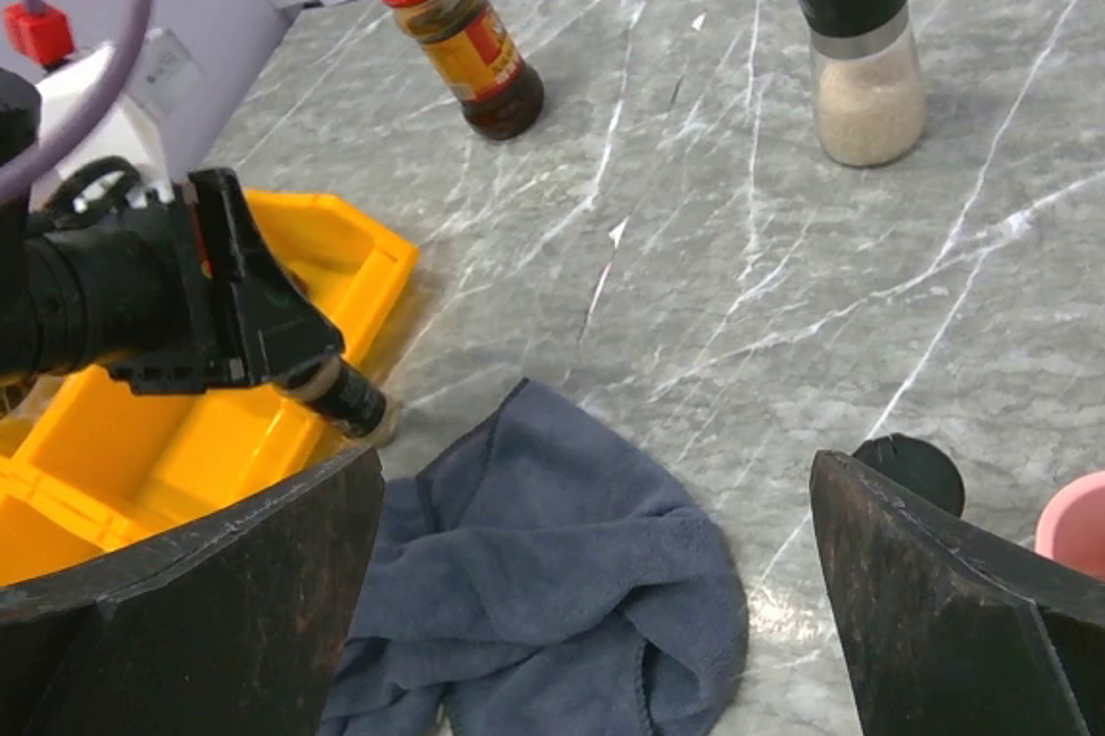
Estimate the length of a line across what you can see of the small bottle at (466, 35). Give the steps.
Actual size ≈ 5.4 cm
Opposite edges: (430, 59), (496, 16)
Size in the image = √((496 − 430)² + (59 − 16)²) = 79 px
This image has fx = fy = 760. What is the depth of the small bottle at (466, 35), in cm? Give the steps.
Depth = focal length × actual size ÷ size in the image = 760 × 5.4 ÷ 79 = 51.9 cm
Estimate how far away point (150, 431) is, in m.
0.554
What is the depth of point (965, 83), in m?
0.449
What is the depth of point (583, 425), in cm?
42.1
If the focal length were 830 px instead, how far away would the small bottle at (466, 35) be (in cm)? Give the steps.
Depth = focal length × actual size ÷ size in the image = 830 × 5.4 ÷ 79 = 56.7 cm
